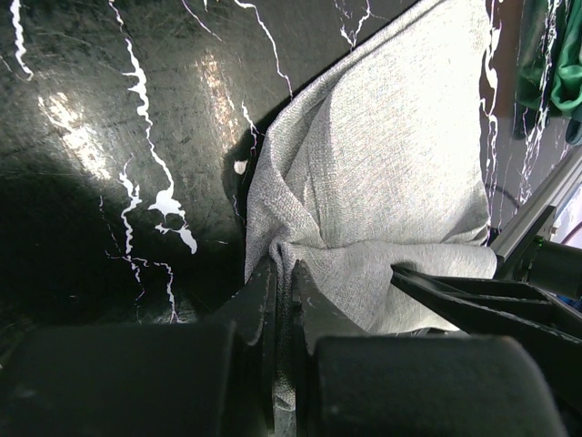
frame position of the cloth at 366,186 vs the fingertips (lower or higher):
Higher.
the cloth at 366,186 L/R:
Right.
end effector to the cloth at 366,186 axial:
5.5 centimeters.
